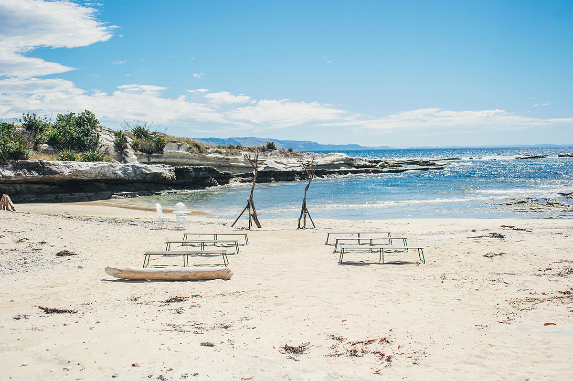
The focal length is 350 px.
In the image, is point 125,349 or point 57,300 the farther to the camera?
point 57,300

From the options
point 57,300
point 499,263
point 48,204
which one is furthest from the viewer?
point 48,204

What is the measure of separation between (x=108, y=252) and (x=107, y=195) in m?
19.3

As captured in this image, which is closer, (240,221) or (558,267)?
(558,267)

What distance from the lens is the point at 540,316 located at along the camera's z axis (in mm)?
5410

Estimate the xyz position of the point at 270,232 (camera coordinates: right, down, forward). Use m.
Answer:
(-0.66, 1.68, 13.76)

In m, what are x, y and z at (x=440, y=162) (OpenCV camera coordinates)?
(35.25, -6.40, 79.00)

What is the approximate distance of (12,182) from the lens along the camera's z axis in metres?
22.0

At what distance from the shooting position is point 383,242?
11977 millimetres

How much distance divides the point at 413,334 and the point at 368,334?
653mm

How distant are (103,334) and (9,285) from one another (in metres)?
3.19

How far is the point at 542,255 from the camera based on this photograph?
9000mm

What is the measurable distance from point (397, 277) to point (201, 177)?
3043 centimetres

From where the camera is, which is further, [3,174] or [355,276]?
[3,174]

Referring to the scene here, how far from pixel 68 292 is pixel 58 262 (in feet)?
7.53

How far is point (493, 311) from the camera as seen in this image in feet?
19.0

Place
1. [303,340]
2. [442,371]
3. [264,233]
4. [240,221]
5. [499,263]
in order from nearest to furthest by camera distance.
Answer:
[442,371]
[303,340]
[499,263]
[264,233]
[240,221]

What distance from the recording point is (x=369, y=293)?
266 inches

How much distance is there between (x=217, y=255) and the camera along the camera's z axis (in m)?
9.64

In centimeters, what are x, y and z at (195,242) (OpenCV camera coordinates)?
(-265, 151, 998)

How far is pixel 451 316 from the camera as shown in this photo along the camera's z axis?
5.64m

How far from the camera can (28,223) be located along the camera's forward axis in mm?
11906

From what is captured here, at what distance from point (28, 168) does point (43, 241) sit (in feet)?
50.9
